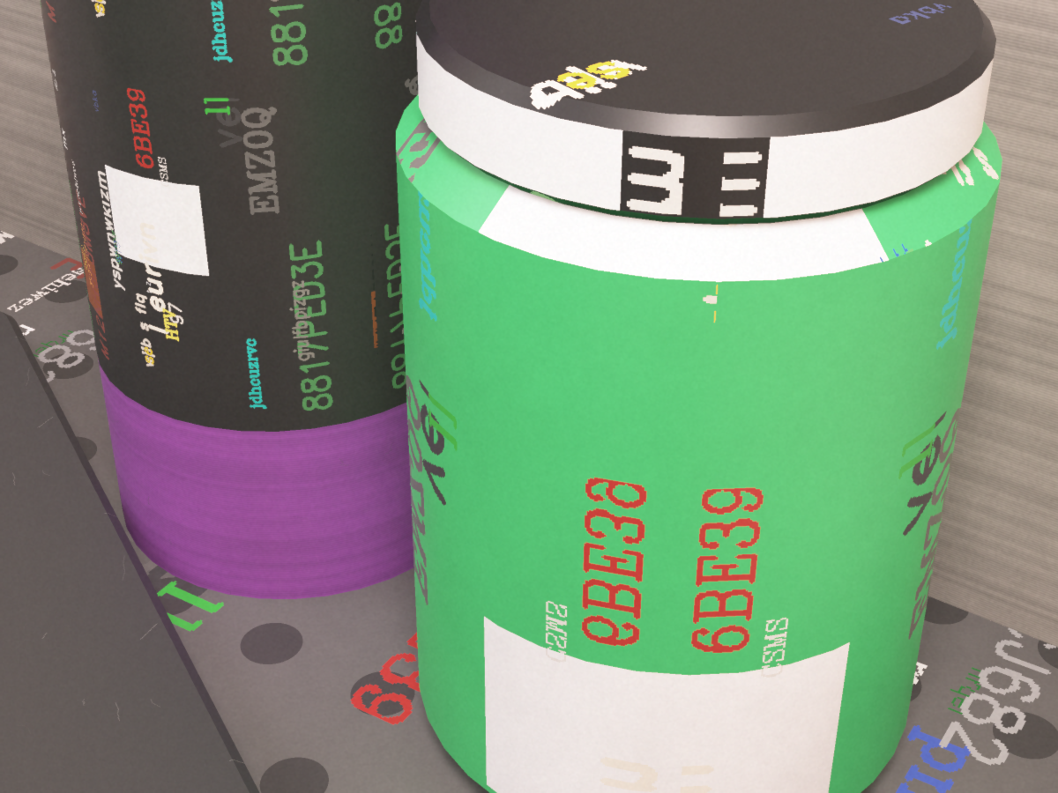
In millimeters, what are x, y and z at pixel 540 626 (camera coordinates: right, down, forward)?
(2, 34, 253)

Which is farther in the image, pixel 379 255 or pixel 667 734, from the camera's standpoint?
pixel 379 255

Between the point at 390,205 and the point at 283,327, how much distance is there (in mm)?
29

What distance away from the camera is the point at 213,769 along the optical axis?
0.909ft

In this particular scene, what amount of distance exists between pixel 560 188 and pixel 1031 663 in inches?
6.12

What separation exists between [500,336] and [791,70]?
52 millimetres

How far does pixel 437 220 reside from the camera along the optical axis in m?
0.231

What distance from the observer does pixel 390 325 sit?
1.005ft

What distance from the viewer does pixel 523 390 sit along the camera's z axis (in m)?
0.232

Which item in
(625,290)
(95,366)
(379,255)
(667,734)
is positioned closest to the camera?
(625,290)

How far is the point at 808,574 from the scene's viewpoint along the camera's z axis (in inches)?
9.56

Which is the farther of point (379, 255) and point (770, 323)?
point (379, 255)

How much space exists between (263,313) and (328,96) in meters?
0.042

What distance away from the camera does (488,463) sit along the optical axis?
243 millimetres

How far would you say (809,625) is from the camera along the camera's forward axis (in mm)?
249

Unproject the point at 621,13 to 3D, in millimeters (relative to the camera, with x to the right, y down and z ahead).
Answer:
(13, -54, 236)

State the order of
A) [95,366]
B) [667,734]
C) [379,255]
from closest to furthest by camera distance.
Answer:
[667,734], [379,255], [95,366]

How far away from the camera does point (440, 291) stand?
0.237 m

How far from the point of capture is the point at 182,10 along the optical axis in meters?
0.266

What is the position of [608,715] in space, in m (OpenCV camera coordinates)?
(0.012, 0.049, 0.257)

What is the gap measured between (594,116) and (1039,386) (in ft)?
0.407

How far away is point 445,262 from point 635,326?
3.1cm

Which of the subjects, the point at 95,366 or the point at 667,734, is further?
the point at 95,366
